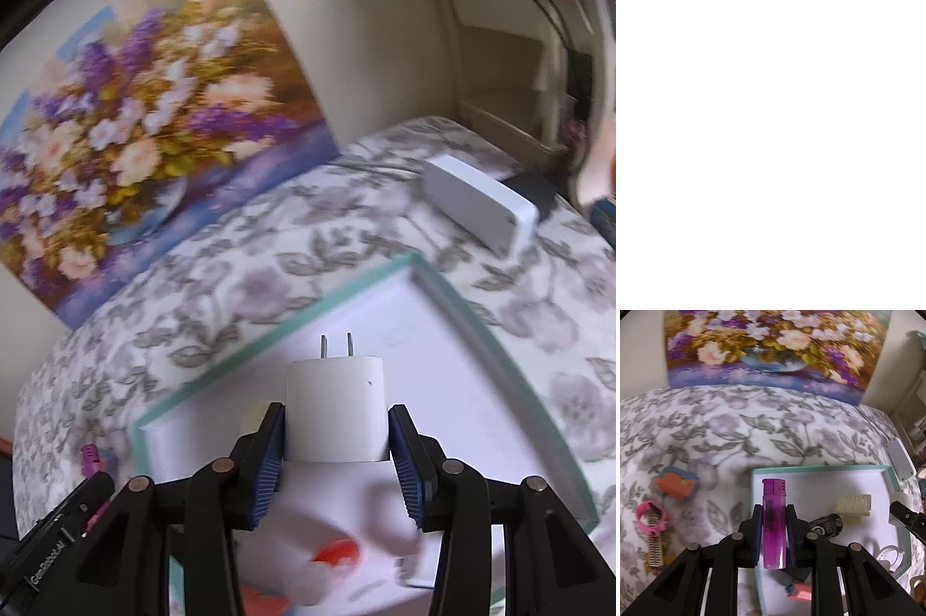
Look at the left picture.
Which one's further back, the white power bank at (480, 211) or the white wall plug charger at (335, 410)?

The white power bank.

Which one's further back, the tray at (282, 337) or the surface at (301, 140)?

The surface at (301, 140).

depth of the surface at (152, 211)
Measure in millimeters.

358 mm.

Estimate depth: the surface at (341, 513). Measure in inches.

6.0 in.

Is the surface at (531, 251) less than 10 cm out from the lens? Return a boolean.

False

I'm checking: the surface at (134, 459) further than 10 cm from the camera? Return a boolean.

True

